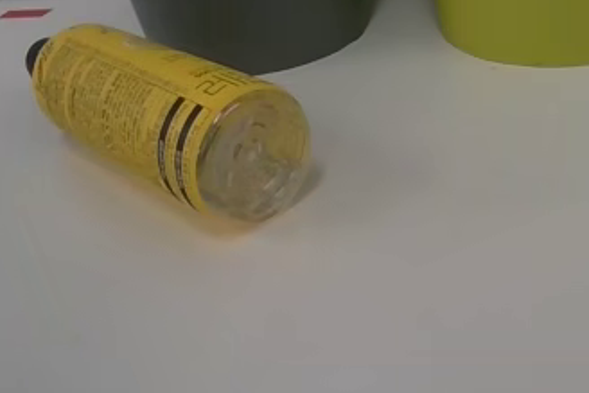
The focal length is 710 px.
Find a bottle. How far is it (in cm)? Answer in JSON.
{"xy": [167, 121], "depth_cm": 28.8}
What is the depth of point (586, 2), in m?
0.390
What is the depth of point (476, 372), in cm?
23.6
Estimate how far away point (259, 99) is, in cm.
28.8
